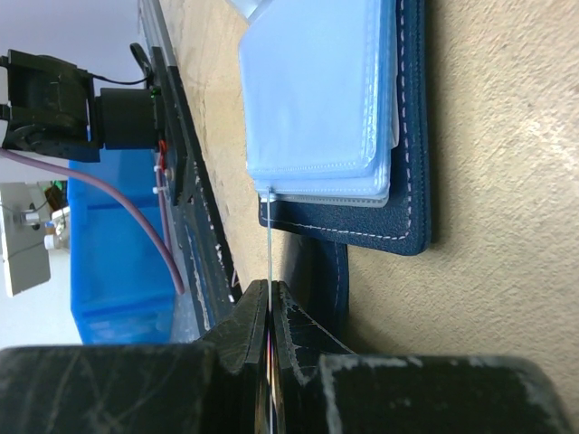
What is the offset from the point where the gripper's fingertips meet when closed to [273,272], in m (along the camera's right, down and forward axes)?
(0.000, -0.003, 0.031)

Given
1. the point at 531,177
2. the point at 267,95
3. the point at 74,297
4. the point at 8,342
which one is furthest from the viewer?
the point at 8,342

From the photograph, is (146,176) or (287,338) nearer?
(287,338)

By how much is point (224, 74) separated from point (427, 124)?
171 millimetres

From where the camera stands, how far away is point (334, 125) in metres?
0.098

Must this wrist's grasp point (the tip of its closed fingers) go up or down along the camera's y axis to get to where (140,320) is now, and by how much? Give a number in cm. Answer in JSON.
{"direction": "down", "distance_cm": 9.7}

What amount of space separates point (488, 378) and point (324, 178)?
0.075 meters

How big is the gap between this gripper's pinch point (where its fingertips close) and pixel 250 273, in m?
0.071

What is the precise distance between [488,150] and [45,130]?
373mm

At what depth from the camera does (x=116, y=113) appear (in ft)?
1.245

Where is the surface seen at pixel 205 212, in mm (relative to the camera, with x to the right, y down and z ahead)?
(-63, -3, 294)

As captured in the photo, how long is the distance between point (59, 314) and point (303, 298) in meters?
2.762

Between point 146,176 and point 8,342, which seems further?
point 8,342

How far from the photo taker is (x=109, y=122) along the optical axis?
0.378m

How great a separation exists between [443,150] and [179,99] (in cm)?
33.5

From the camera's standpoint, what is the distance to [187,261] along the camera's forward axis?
367mm

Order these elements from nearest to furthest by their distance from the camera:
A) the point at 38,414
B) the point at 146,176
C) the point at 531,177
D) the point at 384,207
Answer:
the point at 38,414
the point at 531,177
the point at 384,207
the point at 146,176

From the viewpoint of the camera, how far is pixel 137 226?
1.645 feet

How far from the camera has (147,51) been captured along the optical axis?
54.5 cm

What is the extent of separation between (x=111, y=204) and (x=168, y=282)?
133 millimetres

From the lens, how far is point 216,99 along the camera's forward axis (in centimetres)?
25.4

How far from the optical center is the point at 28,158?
0.353 meters

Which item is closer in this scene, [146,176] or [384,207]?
[384,207]

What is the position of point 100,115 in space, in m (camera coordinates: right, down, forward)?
(-0.184, -0.099, 0.376)

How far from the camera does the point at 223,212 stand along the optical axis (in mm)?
261

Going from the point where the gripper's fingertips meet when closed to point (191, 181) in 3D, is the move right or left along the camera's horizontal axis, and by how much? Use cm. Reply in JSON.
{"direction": "left", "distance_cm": 7.8}

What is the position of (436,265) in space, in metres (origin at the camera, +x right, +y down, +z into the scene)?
(0.033, 0.011, 0.088)
